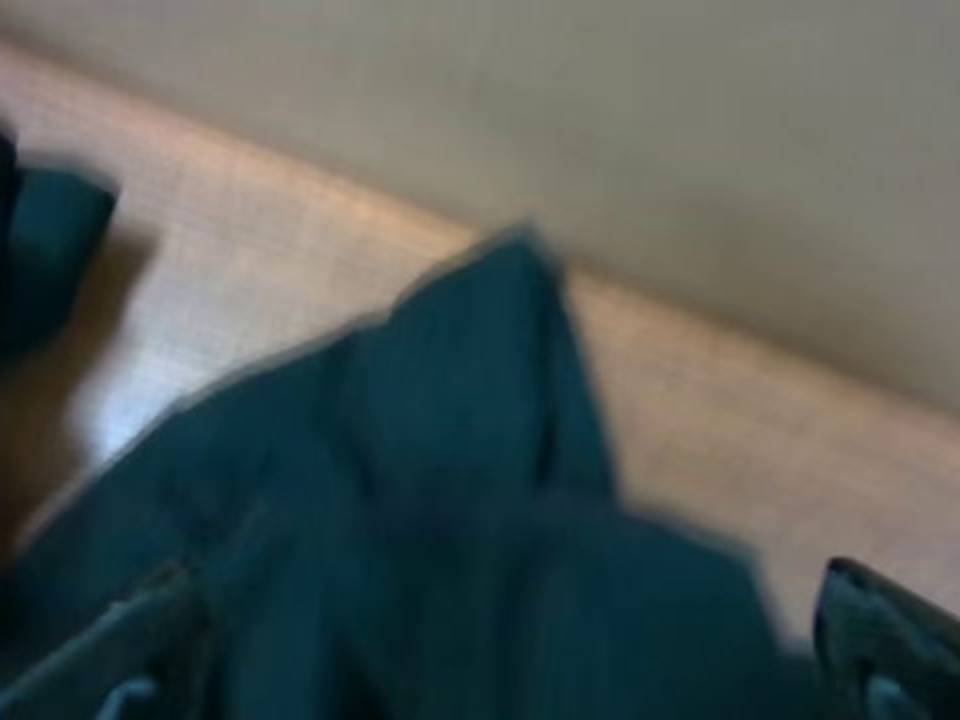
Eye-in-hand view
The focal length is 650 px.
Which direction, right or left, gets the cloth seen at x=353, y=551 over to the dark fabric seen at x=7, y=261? left
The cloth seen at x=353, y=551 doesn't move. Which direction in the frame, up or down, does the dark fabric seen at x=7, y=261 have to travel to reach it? down
